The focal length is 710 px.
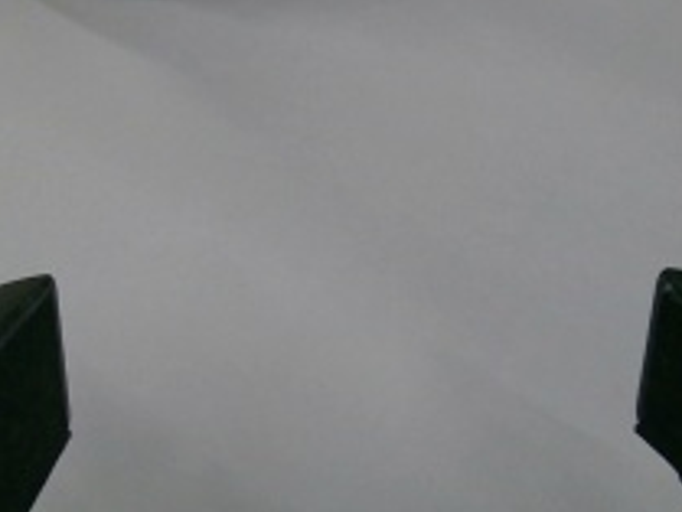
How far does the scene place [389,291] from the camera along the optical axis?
0.178 m

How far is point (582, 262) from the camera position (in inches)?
7.88

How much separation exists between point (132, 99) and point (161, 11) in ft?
0.185

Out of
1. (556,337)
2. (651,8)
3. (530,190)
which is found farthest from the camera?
(651,8)

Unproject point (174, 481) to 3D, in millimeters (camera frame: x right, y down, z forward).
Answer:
(-32, 43, 132)

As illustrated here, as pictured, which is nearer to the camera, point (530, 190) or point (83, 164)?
point (83, 164)

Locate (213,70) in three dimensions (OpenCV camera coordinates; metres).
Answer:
(-0.042, -0.061, 0.231)

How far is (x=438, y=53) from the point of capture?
0.267m

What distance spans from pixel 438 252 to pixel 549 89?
106 mm

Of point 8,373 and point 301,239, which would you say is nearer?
point 8,373

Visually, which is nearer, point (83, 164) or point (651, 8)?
point (83, 164)

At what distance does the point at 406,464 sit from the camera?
0.146 metres

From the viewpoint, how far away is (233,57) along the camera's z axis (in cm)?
23.9

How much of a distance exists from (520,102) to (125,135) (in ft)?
0.448

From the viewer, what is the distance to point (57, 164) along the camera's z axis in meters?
0.187

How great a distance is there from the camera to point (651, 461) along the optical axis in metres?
0.159

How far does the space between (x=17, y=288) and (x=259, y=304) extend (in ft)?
0.273

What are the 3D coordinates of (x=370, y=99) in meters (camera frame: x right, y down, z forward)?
(0.009, -0.052, 0.236)

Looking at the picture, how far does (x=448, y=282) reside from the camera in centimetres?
18.5

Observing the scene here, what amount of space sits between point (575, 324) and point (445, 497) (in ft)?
0.208

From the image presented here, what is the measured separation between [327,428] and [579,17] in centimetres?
23.9

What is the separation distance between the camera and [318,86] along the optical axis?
9.28 inches

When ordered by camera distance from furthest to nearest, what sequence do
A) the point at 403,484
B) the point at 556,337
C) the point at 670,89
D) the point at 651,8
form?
the point at 651,8, the point at 670,89, the point at 556,337, the point at 403,484
